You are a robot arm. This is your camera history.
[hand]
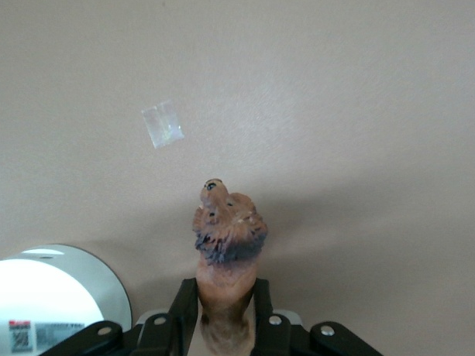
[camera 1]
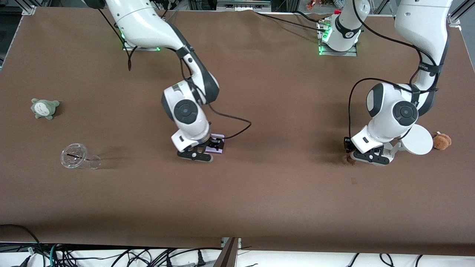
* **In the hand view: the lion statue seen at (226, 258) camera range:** 5.0 inches
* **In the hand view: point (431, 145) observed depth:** 8.5 inches
